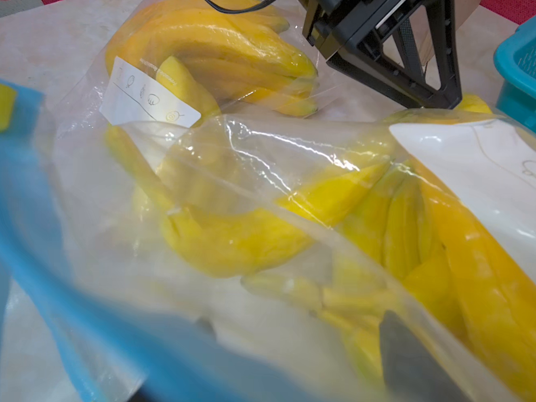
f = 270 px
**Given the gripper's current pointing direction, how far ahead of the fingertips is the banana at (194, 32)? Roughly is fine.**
I'd say 20 cm.

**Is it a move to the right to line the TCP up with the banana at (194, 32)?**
Nope

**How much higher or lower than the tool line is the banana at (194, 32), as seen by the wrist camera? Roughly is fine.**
The banana at (194, 32) is 8 cm up.

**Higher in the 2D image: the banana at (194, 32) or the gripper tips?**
In the 2D image, the banana at (194, 32) appears higher than the gripper tips.

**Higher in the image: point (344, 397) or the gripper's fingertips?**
In the image, the gripper's fingertips appear higher than point (344, 397).

